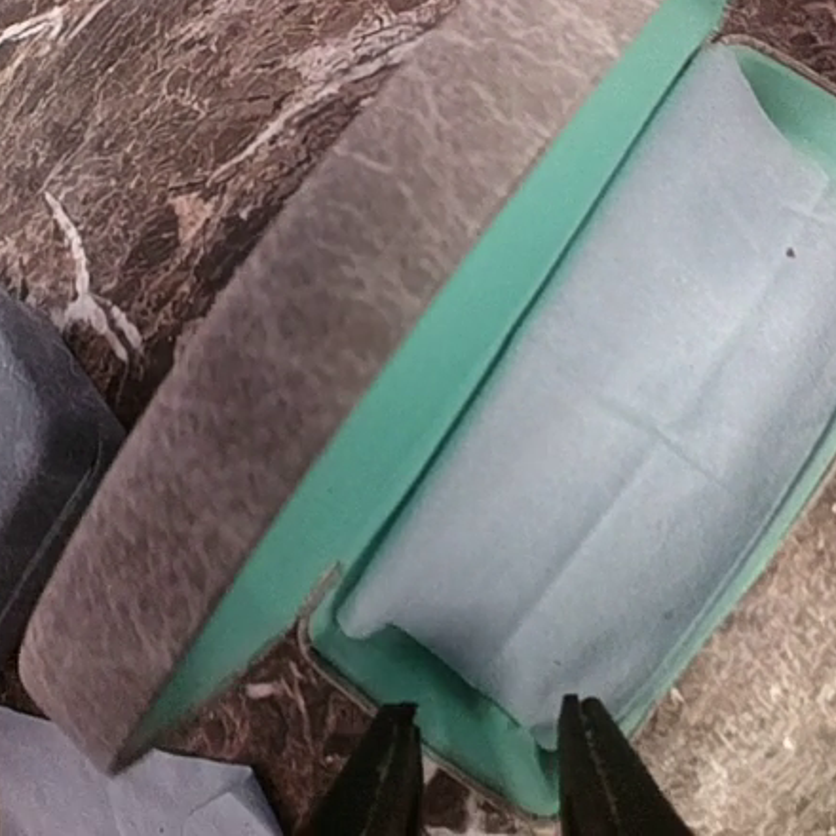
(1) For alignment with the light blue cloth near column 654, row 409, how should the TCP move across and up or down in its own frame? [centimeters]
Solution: right by 3.2 and up by 3.1
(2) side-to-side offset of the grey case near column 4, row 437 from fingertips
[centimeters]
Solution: left by 10.4
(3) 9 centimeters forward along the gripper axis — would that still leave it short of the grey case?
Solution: No.
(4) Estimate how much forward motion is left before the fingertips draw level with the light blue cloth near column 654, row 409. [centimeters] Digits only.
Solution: 5.0
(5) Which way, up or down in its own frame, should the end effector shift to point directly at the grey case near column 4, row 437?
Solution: up
